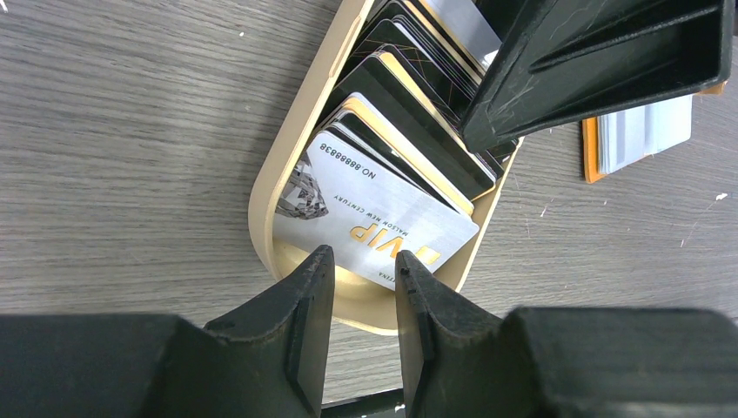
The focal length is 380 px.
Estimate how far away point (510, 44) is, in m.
0.12
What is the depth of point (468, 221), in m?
0.17
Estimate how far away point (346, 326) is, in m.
0.20
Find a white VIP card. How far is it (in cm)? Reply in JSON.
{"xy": [352, 208], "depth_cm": 15.6}
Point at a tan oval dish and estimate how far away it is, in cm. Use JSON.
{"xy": [362, 300], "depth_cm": 17.4}
